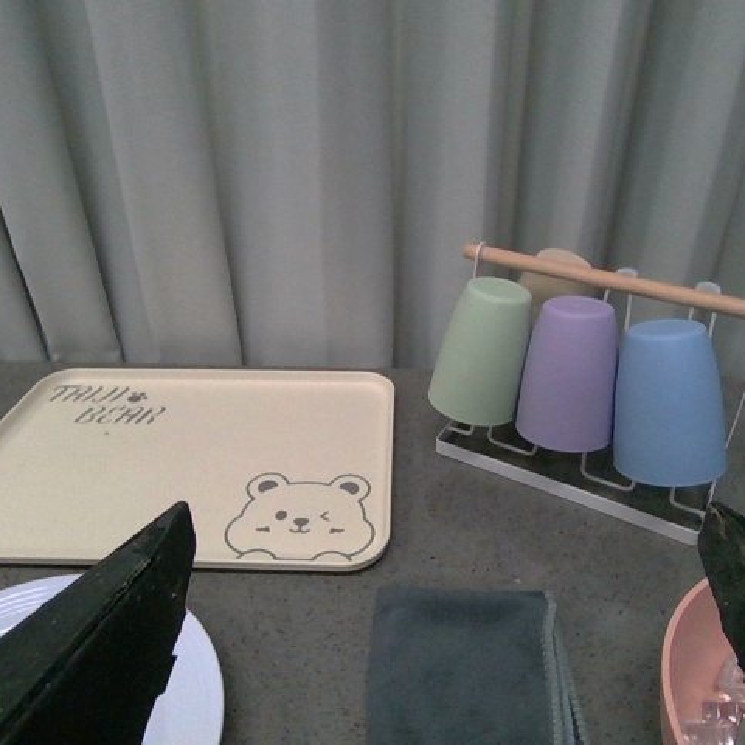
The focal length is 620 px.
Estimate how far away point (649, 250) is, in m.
0.661
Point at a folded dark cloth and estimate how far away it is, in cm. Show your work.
Pixel: (461, 669)
Edges: (370, 665), (565, 665)
Size in pixels = 565 - 370 = 195 px
Actual size ~ 12.1 cm
Distance = focal length * actual size / size in pixels = 620 * 12.1 / 195 = 38.5 cm
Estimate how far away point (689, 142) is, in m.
0.590
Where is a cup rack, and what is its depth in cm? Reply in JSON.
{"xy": [570, 483], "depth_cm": 52.9}
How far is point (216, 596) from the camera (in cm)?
43.9
